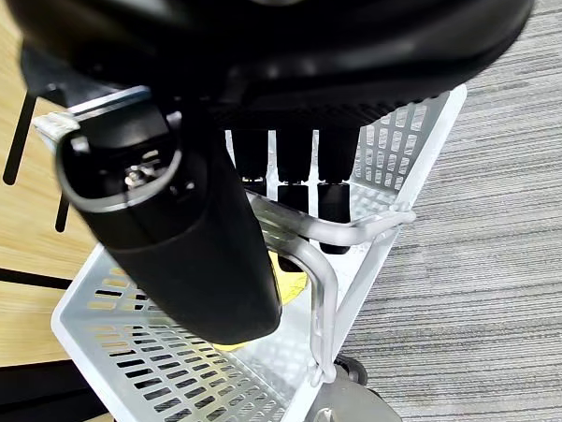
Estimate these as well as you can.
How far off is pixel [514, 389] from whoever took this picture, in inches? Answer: Looks like 18.9 in.
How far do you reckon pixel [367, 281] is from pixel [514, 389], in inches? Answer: That's roughly 18.7 in.
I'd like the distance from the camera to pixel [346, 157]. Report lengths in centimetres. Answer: Roughly 10.7 cm.
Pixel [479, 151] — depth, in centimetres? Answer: About 63.7 cm from the camera.
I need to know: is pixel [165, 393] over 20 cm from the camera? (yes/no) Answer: Yes
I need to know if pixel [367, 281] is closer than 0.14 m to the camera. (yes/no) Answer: No
